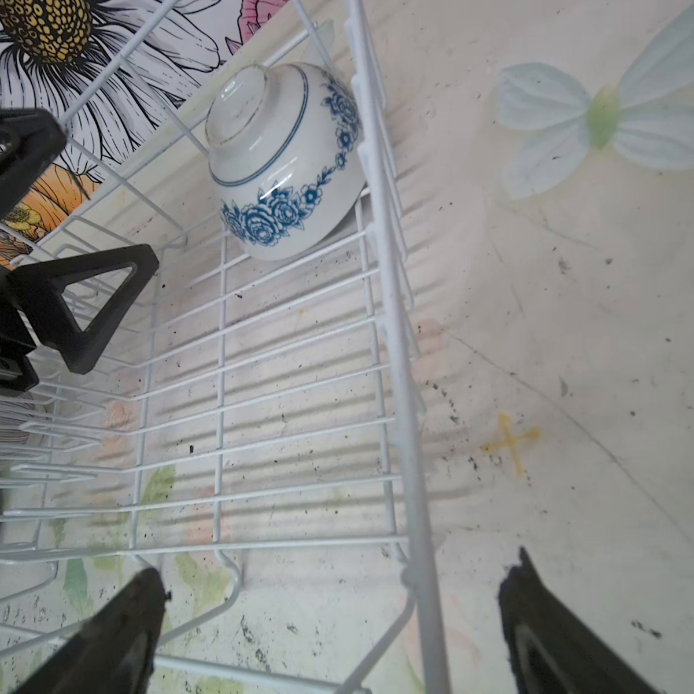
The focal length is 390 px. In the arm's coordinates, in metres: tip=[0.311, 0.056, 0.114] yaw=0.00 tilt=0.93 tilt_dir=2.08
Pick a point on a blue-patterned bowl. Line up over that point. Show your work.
Blue-patterned bowl: pixel (282, 131)
Going straight down, the gripper lands at: (453, 547)
Offset right in the picture ≈ -0.050 m
Offset up in the picture ≈ 0.193 m
Picture right, in the arm's axes = (cos(yaw), sin(yaw)) = (cos(0.00), sin(0.00)) = (1.000, 0.000)
Picture up, in the arm's axes = (-sin(yaw), cos(yaw)) = (0.000, 1.000)
Move = offset right * picture right + offset up * picture up = -0.050 * (1.000, 0.000) + 0.193 * (0.000, 1.000) = (-0.050, 0.193) m
New position = tip + move = (0.311, 0.056) + (-0.050, 0.193) = (0.261, 0.249) m
Distance to move = sqrt((-0.050)^2 + 0.193^2) = 0.199 m
Lined up before the move (within 0.02 m)? 0.199 >= 0.02, so no
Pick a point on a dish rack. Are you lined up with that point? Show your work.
Dish rack: pixel (290, 338)
Going straight down, the gripper lands at: (453, 547)
Offset right in the picture ≈ -0.099 m
Offset up in the picture ≈ 0.117 m
Picture right, in the arm's axes = (cos(yaw), sin(yaw)) = (cos(0.00), sin(0.00)) = (1.000, 0.000)
Picture up, in the arm's axes = (-sin(yaw), cos(yaw)) = (0.000, 1.000)
Move = offset right * picture right + offset up * picture up = -0.099 * (1.000, 0.000) + 0.117 * (0.000, 1.000) = (-0.099, 0.117) m
New position = tip + move = (0.311, 0.056) + (-0.099, 0.117) = (0.212, 0.173) m
Distance to move = sqrt((-0.099)^2 + 0.117^2) = 0.153 m
Lined up (within 0.02 m)? 0.153 >= 0.02, so no
